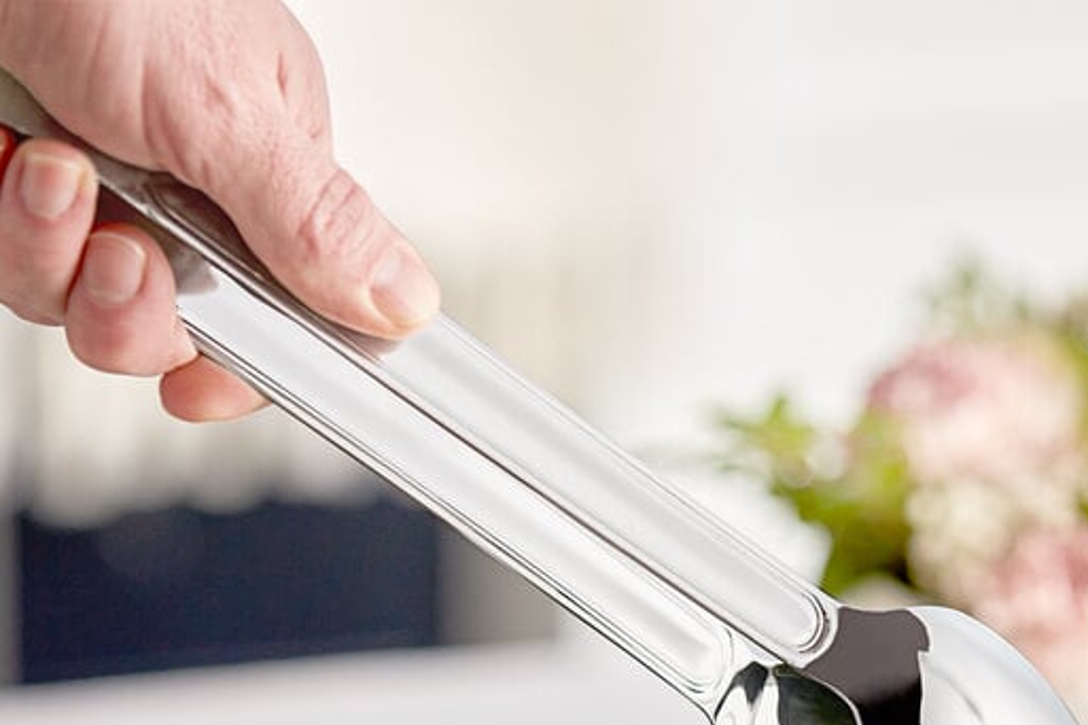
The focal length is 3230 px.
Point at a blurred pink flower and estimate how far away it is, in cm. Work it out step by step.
Pixel: (980, 408)
Edge pixels: (870, 408), (1082, 408)
Size in pixels = 1082 − 870 = 212 px
Real size ≈ 9.0 cm
Depth = focal length × real size ÷ size in pixels = 3230 × 9.0 ÷ 212 = 137.1 cm
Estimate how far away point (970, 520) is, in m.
1.30
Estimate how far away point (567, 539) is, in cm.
76.6
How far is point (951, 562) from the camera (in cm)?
130.2
